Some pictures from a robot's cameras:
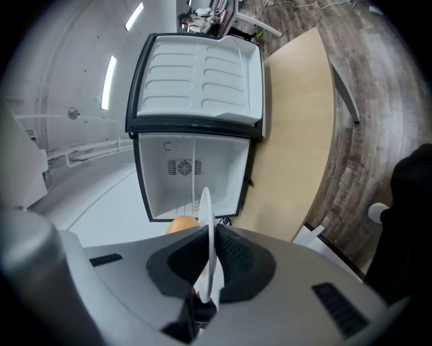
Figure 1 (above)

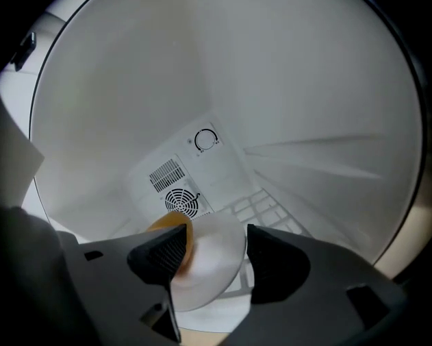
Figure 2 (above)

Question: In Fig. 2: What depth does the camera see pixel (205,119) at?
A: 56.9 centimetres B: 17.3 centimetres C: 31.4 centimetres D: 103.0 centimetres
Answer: B: 17.3 centimetres

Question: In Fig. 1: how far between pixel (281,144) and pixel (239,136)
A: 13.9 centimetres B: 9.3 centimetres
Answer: A: 13.9 centimetres

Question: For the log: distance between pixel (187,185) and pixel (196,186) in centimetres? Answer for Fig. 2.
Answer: 1.7 centimetres.

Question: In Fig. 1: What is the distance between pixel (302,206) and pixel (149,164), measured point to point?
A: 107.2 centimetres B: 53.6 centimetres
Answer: B: 53.6 centimetres

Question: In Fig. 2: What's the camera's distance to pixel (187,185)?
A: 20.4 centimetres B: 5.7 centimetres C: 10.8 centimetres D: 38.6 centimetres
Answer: A: 20.4 centimetres

